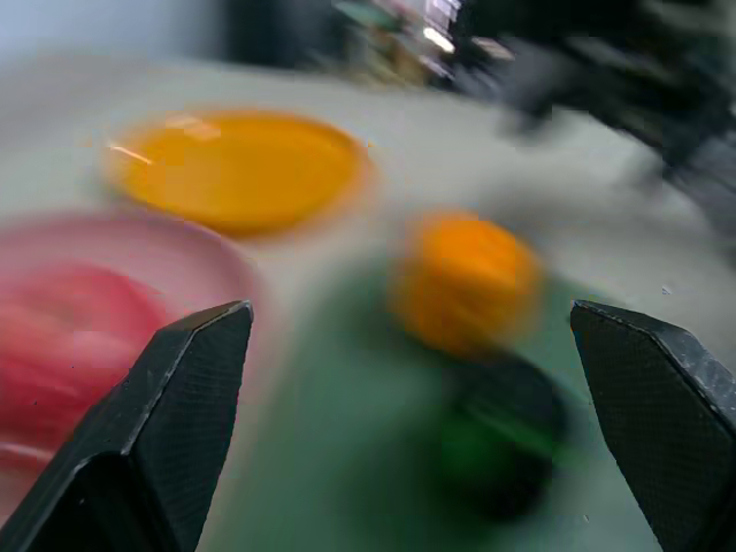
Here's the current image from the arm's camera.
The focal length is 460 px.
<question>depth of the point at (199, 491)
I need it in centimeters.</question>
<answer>7.0</answer>
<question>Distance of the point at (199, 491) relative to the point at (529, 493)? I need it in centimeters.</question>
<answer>11.4</answer>
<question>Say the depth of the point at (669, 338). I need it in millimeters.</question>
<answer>72</answer>
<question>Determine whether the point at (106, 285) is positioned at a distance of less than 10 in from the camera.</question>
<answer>Yes.</answer>
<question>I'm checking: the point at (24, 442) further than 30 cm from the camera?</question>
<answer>No.</answer>
